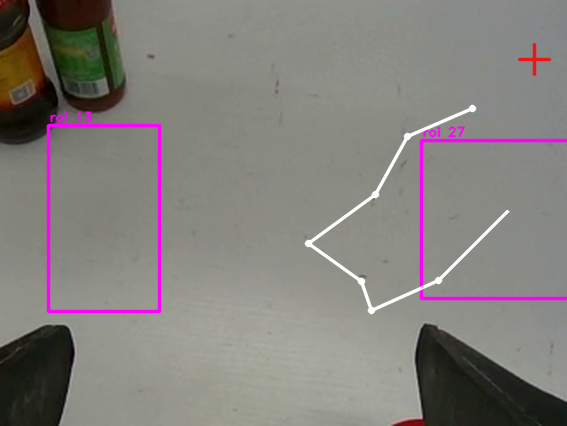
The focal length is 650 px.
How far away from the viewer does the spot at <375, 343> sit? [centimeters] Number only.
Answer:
44.6
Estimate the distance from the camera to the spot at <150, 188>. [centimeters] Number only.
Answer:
49.8
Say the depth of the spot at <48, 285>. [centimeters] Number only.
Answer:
44.7
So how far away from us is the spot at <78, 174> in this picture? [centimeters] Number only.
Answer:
49.9
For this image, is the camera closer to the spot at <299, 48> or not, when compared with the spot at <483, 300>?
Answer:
No.
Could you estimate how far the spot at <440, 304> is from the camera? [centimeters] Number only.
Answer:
46.8
